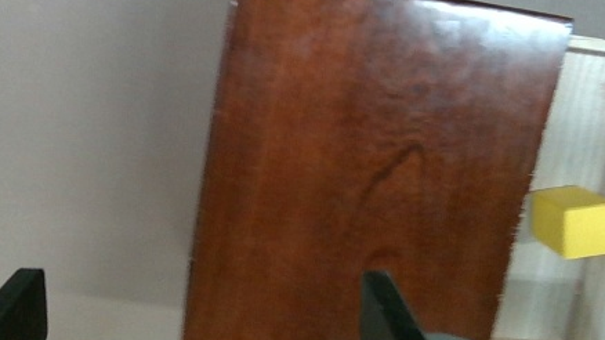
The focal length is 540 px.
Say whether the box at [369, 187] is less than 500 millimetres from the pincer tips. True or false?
true
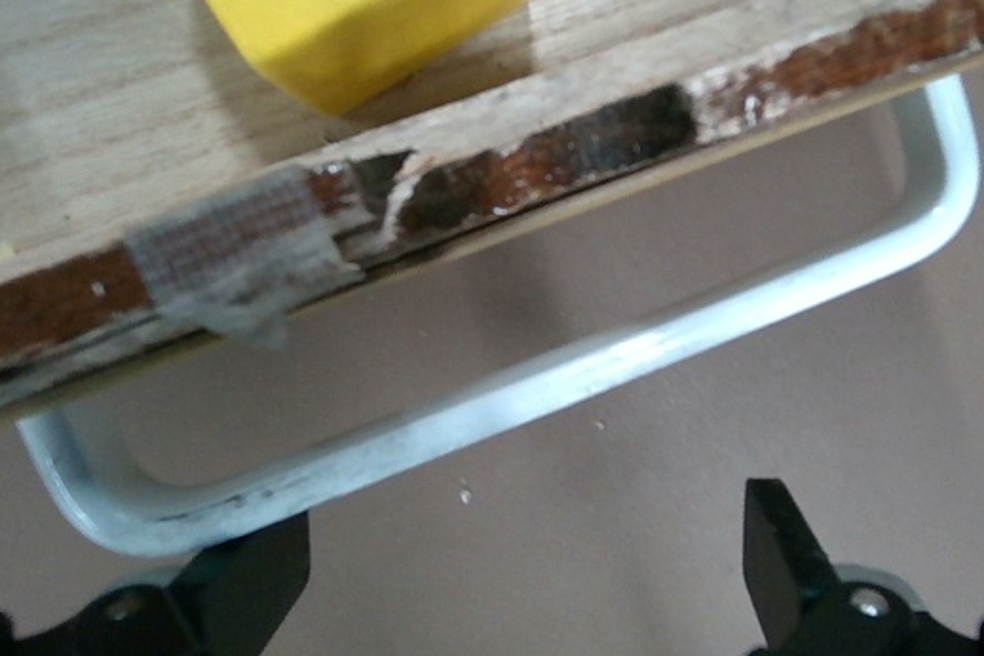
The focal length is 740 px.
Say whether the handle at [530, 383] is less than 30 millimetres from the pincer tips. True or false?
false
